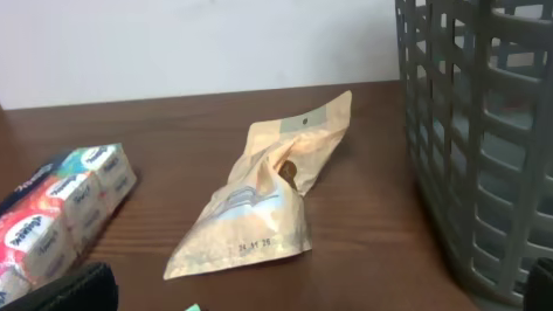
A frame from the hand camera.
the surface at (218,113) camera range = 58.3 centimeters.
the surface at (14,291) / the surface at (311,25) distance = 48.2 centimeters.
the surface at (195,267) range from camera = 31.6 centimeters.
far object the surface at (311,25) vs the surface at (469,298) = The surface at (311,25).
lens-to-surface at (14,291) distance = 27.8 centimeters.
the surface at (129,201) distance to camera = 42.5 centimeters.
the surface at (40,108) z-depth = 69.1 centimeters.
